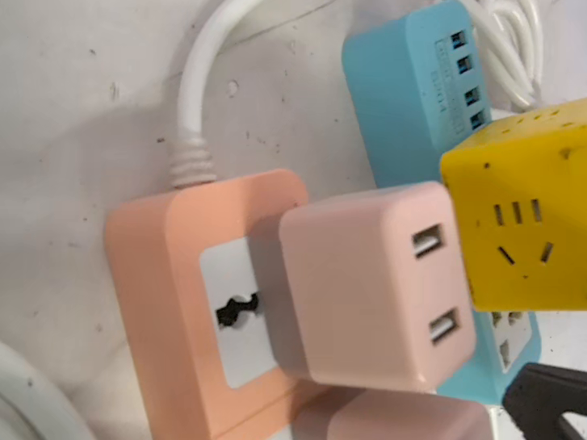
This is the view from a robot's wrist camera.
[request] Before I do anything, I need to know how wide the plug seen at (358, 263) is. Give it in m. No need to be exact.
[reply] 0.05 m
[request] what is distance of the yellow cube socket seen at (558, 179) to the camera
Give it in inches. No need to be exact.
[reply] 7 in
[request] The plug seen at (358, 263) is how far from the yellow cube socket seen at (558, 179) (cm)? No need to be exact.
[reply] 9 cm
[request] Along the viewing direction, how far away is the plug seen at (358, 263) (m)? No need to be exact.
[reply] 0.12 m
